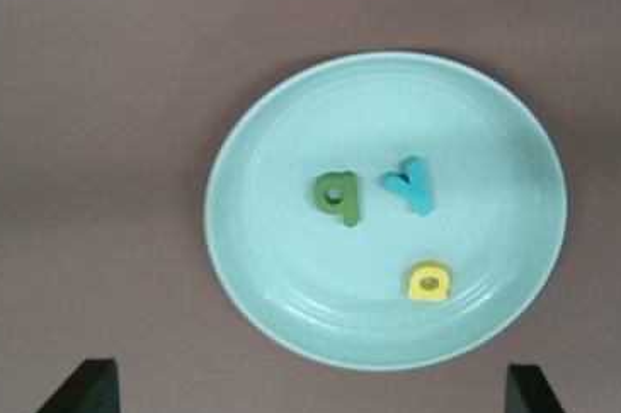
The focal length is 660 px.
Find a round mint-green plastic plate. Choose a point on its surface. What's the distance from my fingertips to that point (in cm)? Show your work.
Where the fingertips would meet: pixel (318, 378), depth ≈ 16.4 cm
Round mint-green plastic plate: pixel (320, 281), depth ≈ 40.1 cm
Ahead = object depth - fingertip depth = 40.1 - 16.4 = 23.7 cm
Right of the fingertips ≈ -1.4 cm
Down from the fingertips ≈ 2.7 cm
Straight-line distance = √(ahead² + right² + down²) = √(23.7² + (-1.4)² + 2.7²) = 23.9 cm
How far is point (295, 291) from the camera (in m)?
0.401
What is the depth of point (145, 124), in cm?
36.5
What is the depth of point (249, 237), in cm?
38.2
